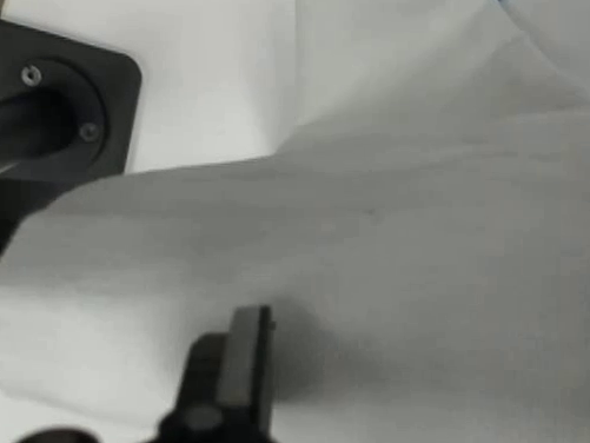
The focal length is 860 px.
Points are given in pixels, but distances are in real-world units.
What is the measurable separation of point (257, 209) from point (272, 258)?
19 millimetres

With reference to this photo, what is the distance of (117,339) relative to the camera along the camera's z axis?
176mm

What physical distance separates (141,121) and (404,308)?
11.45 inches

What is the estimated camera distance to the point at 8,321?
0.182 m

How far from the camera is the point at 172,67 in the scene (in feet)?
1.370

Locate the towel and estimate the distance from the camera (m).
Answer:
(433,260), 0.169 m

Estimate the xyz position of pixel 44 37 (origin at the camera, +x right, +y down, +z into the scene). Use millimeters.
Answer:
(-120, -88, 420)

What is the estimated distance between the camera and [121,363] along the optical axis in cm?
17.7

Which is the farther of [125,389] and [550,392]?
[125,389]

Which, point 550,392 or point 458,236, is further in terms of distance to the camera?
point 458,236

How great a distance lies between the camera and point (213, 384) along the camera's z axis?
0.136 meters

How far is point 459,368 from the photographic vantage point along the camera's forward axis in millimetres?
156

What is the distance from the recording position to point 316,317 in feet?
0.537

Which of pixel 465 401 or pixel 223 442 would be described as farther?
pixel 465 401

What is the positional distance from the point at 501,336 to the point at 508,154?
5.4 centimetres

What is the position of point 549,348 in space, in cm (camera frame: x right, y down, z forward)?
(4.6, 2.3, 15.5)

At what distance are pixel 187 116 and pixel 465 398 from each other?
29.3 centimetres

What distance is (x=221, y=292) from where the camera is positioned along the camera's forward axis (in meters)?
0.171
